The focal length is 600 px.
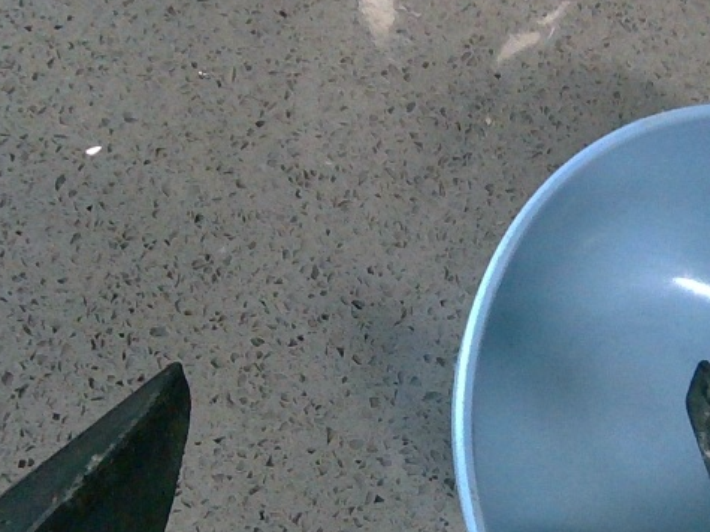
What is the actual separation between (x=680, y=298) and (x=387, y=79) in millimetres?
106

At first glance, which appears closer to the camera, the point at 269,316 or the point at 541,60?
the point at 269,316

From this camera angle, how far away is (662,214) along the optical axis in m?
0.149

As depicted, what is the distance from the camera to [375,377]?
6.13 inches

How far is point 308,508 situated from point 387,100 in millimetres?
115

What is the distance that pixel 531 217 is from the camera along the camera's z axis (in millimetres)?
110

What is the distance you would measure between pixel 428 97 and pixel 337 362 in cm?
8.4

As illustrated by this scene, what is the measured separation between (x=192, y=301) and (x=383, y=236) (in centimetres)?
5.4

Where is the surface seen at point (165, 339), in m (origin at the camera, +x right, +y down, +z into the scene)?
(-0.048, 0.019, 0.153)

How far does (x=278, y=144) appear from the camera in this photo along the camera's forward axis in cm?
17.0

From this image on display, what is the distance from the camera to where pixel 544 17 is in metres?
0.190

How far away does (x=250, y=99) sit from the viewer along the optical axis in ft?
0.568

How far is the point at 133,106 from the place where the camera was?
0.556 ft

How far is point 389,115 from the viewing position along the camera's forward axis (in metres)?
0.176

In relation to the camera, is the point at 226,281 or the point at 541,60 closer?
the point at 226,281

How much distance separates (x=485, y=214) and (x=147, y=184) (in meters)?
0.094

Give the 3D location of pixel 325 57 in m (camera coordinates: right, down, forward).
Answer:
(-0.009, -0.063, 0.179)

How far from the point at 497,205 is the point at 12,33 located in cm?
14.8

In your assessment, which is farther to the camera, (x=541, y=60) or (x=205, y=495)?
(x=541, y=60)

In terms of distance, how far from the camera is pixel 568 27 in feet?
0.624

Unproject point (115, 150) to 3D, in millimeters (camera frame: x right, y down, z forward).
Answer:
(-66, -32, 166)
